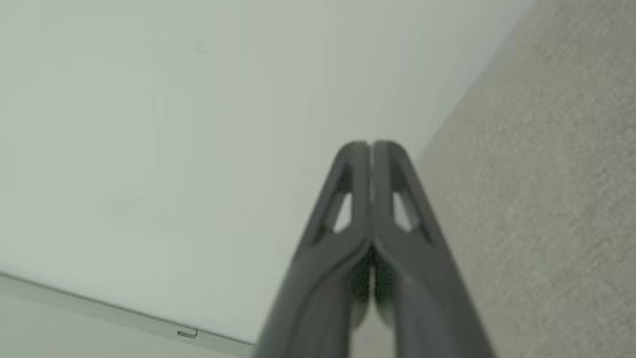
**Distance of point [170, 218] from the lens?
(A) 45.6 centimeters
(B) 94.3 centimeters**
B

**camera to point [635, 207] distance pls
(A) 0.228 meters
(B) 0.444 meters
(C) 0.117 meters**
A

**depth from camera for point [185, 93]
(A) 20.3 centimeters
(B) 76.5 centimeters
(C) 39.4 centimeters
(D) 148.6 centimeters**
B

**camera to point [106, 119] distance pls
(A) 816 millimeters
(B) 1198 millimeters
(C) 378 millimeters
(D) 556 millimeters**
A

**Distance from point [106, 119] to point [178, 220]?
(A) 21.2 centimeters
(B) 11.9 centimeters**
A

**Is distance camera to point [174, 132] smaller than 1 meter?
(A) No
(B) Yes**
B

